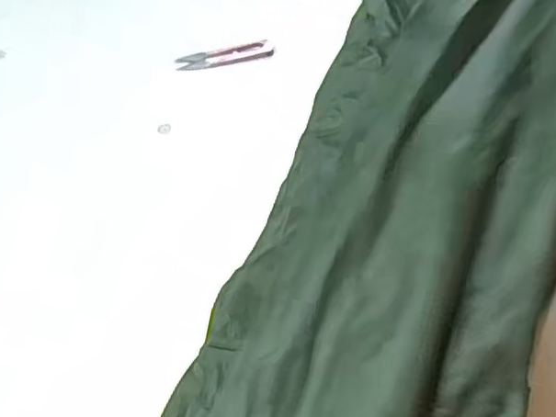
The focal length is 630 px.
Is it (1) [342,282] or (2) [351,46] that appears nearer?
(1) [342,282]

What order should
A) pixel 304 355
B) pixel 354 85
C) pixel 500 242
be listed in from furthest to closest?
pixel 354 85 > pixel 500 242 > pixel 304 355

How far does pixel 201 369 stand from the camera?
17.10 inches

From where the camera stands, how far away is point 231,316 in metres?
0.452

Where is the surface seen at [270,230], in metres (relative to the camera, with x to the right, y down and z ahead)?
(-0.006, 0.017, 0.507)

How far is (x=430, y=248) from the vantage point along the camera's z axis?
0.274 metres

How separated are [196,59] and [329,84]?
6.07 inches

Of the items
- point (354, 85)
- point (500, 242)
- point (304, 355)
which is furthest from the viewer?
point (354, 85)

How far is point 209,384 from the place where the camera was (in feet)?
1.367

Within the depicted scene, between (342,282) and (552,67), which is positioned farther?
(552,67)

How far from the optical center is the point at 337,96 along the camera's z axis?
0.570m

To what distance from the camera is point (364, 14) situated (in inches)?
24.78

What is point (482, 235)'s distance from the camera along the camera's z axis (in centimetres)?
28.3

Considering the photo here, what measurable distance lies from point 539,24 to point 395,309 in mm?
153

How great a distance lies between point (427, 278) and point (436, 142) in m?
0.061

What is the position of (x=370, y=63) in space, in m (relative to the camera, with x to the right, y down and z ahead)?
(0.084, -0.131, 0.573)

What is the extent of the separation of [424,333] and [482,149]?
0.290 ft

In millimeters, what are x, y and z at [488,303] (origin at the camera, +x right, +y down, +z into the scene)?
(92, 41, 277)

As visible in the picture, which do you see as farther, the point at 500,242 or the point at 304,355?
the point at 500,242

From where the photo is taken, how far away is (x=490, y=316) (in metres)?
0.275

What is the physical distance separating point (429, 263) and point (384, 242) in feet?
0.076

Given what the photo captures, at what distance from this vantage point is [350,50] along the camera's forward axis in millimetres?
600
